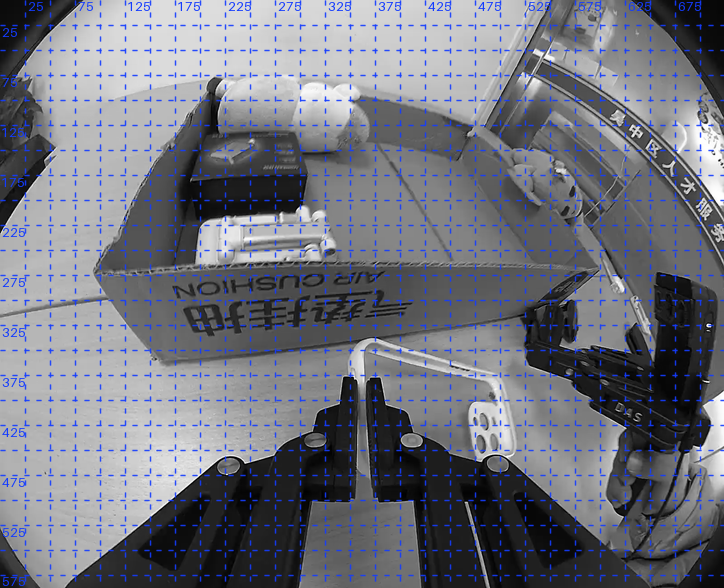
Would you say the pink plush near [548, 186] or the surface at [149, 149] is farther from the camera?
the pink plush near [548, 186]
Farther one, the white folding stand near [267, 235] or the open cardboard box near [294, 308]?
the white folding stand
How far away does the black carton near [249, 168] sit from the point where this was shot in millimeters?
201 millimetres
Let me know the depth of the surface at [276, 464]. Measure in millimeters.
64 millimetres
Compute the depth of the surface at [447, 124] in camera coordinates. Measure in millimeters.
396 millimetres
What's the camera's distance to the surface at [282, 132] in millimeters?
251 millimetres
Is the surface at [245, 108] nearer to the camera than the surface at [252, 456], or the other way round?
the surface at [252, 456]
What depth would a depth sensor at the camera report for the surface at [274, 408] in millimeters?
163 millimetres
